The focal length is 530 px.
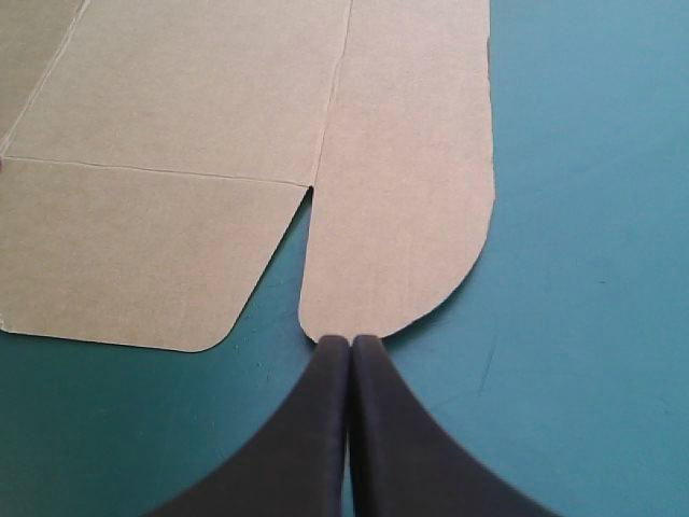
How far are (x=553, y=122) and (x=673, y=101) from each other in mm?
70

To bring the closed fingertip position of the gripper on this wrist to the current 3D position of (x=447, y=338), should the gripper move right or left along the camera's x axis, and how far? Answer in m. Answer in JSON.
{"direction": "right", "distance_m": 0.046}

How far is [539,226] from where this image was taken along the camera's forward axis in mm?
268

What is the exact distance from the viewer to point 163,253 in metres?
0.27

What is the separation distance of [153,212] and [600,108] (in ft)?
0.83

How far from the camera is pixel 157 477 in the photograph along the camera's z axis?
0.22m

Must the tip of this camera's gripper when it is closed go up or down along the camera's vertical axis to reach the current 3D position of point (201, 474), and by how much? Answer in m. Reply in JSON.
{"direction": "down", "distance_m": 0.065}

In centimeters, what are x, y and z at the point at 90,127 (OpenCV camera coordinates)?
(-14.4, -6.0, 30.6)

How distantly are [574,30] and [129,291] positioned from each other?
0.30 meters

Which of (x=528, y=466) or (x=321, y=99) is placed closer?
(x=528, y=466)

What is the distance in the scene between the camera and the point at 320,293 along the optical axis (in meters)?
0.25

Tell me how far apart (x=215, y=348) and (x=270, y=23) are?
214 millimetres

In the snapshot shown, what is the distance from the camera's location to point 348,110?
1.006ft

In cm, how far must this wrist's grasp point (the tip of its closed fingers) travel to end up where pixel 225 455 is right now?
12.5

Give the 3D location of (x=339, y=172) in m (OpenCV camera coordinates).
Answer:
(-0.002, -0.033, 0.286)

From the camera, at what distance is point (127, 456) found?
222 millimetres

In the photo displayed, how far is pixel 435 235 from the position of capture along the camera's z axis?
0.27 m

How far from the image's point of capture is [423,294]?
250 millimetres

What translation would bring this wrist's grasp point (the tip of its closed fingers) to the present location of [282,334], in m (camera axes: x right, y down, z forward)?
(-0.029, 0.014, 0.122)

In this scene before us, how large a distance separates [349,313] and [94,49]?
238mm

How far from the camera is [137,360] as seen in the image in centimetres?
24.1

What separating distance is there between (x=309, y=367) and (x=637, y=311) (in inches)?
7.97

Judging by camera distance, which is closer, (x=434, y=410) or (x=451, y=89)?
(x=434, y=410)

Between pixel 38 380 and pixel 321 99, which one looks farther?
pixel 321 99

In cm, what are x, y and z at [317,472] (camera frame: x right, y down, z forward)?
(-0.3, 3.1, 6.8)
